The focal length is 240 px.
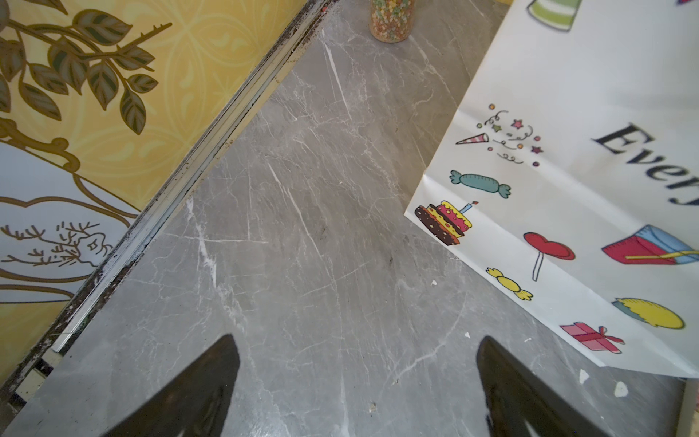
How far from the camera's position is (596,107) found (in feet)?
0.302

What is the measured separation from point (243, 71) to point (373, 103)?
0.220 m

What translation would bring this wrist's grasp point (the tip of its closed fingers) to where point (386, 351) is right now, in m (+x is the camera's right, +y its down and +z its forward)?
(0.031, 0.068, 0.127)

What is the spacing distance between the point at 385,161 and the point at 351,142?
47mm

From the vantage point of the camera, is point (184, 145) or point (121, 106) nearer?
point (121, 106)

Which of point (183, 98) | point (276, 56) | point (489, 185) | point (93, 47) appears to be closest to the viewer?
point (489, 185)

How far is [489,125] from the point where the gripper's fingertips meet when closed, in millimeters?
121

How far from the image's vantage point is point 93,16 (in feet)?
0.695

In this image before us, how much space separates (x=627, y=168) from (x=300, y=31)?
1.440 ft

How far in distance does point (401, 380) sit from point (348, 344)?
0.177 ft

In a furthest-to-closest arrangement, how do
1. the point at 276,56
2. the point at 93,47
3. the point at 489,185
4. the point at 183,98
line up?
the point at 276,56 → the point at 183,98 → the point at 93,47 → the point at 489,185

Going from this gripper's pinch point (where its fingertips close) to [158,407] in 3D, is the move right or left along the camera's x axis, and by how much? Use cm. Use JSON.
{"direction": "left", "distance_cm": 5.0}

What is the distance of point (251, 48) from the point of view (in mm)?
377

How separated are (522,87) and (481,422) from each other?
0.783ft

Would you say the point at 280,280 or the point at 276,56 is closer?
the point at 280,280

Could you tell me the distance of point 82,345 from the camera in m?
0.233

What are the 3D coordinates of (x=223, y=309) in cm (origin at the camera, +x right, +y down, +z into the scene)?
(-12.5, 9.0, 23.9)

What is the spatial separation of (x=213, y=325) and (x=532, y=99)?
0.943 feet

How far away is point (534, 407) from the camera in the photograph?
2.54 inches

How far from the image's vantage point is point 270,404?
212 millimetres

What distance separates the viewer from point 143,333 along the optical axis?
23.4 centimetres

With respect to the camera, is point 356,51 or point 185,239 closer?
point 185,239

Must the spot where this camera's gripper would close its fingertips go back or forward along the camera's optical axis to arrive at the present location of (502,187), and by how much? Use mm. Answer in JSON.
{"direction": "forward", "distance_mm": 55}

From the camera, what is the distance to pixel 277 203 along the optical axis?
275mm

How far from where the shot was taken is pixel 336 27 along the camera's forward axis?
36.8 centimetres

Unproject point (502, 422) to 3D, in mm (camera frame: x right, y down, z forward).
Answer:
(49, 64, 79)

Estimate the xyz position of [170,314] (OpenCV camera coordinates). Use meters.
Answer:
(-0.177, 0.095, 0.239)
